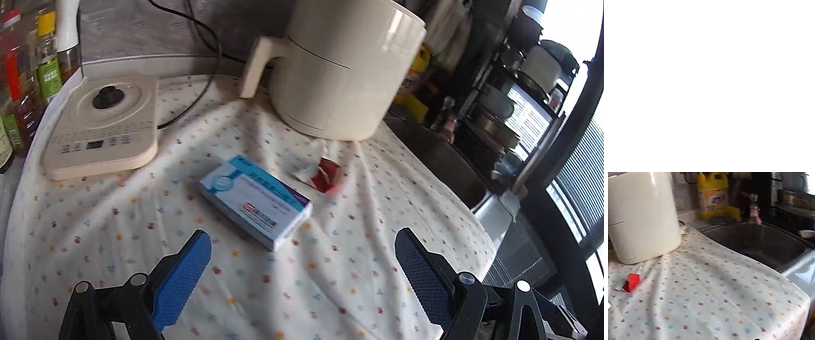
Could you check which is nearer to the camera, the spot at <698, 180> or the spot at <745, 270>? -> the spot at <745, 270>
Please determine how far apart the spot at <767, 192> and the spot at <760, 322> are. -> 654 millimetres
Checking: how far is the spot at <772, 262> from my camera right now? -> 623 millimetres
Tell me the distance from the viewpoint to the spot at <760, 322>. -> 230 millimetres
